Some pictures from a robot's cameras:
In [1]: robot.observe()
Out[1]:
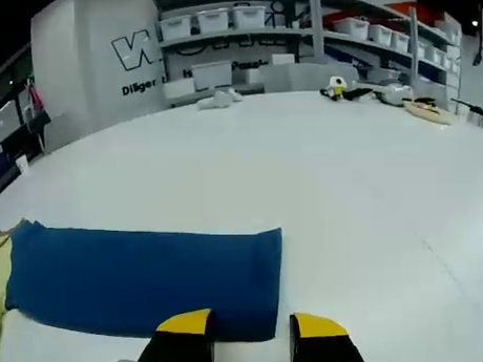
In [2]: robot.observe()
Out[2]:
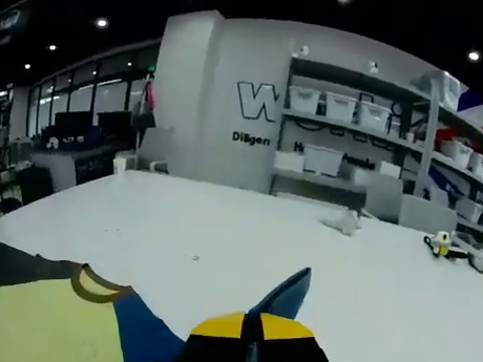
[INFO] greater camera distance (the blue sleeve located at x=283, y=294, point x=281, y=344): the blue sleeve located at x=283, y=294
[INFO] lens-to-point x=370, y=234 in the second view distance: 703 mm
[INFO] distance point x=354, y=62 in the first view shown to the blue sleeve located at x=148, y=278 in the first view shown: 3330 mm
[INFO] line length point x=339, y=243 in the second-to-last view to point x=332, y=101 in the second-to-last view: 703 mm
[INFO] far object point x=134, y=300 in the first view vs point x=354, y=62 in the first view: point x=354, y=62 in the first view
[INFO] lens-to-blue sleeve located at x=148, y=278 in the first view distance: 144 mm
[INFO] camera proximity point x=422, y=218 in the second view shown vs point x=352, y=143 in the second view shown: point x=422, y=218 in the second view shown
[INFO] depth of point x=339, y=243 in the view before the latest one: 161 mm
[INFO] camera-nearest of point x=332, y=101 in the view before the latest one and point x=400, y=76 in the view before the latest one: point x=332, y=101 in the view before the latest one
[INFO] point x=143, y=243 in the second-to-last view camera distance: 177 mm
